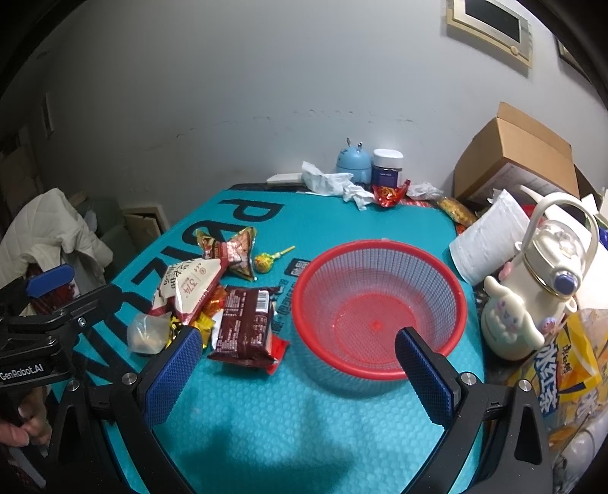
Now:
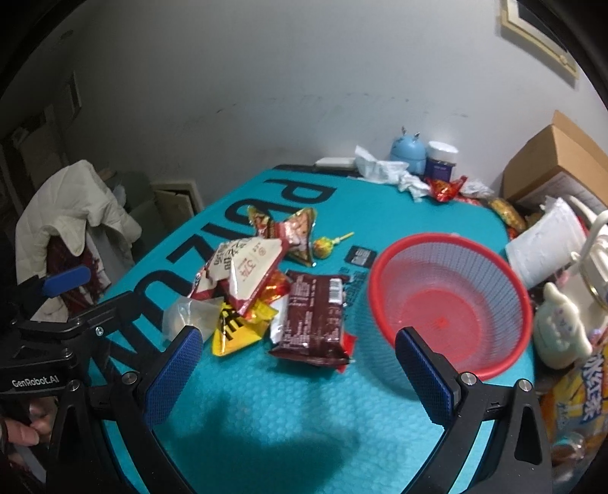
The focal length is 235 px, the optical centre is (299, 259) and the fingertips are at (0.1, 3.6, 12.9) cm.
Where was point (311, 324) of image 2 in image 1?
[239, 331]
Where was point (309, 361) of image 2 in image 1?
[240, 363]
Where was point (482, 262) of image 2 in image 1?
[416, 262]
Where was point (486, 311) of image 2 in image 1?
[425, 310]
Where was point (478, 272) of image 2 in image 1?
[413, 273]
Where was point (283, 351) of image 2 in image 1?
[218, 355]
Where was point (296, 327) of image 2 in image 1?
[227, 334]
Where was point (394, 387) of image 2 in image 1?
[327, 386]
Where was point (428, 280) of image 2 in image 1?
[363, 285]
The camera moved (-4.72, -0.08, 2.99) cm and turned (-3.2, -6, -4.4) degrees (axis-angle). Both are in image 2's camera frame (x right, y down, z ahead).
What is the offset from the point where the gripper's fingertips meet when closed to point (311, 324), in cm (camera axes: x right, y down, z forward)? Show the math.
Same point in image 1: (239, 331)
Lens distortion: too large to triangulate
Depth by eye ≈ 18.1 cm
Right of the camera ≈ 1.0 cm
Down from the camera ≈ 5.2 cm
Offset = (right, down, depth) − fingertips = (1.0, 5.2, 18.1) − (0.1, 3.6, 12.9) = (0.9, 1.6, 5.2) cm
Would the fingertips close on that exact spot? no
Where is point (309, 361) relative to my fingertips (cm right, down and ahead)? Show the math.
Same point in image 1: (240, 363)
Lens distortion: too large to triangulate
Depth by eye ≈ 16.9 cm
Right of the camera ≈ 0.8 cm
Down from the camera ≈ 7.9 cm
Offset = (right, down, depth) − fingertips = (0.8, 7.9, 16.9) − (0.1, 3.6, 12.9) = (0.7, 4.3, 4.0) cm
Would the fingertips close on that exact spot? no
